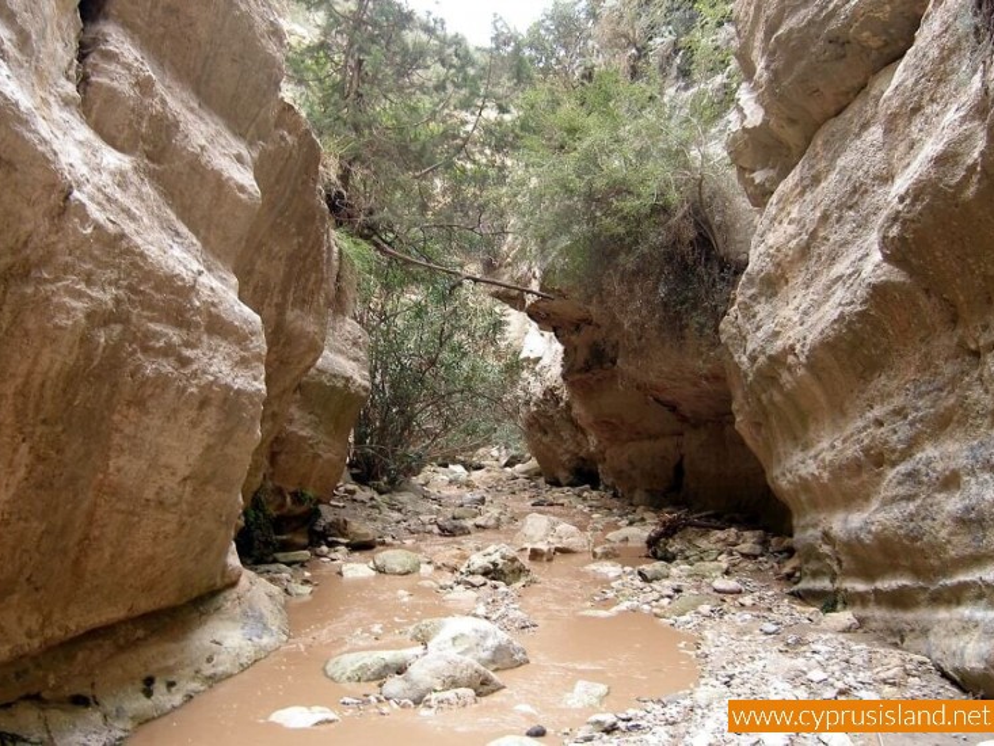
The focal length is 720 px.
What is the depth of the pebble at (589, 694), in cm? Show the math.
Edge pixels: (566, 695), (607, 694)
Physical span ≈ 22.8 cm
Span in the image = √((607 − 566)² + (695 − 694)²) = 41 px
Distance = focal length × physical span ÷ span in the image = 720 × 22.8 ÷ 41 = 400.4 cm
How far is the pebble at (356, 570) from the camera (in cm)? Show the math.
Edge pixels: (340, 573), (377, 572)
Physical span ≈ 36.4 cm
Span in the image = √((377 − 340)² + (573 − 572)²) = 37 px
Distance = focal length × physical span ÷ span in the image = 720 × 36.4 ÷ 37 = 708.3 cm
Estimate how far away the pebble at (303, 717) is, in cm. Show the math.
Edge pixels: (267, 718), (339, 718)
Physical span ≈ 36.2 cm
Span in the image = 339 − 267 = 72 px
Distance = focal length × physical span ÷ span in the image = 720 × 36.2 ÷ 72 = 362.0 cm
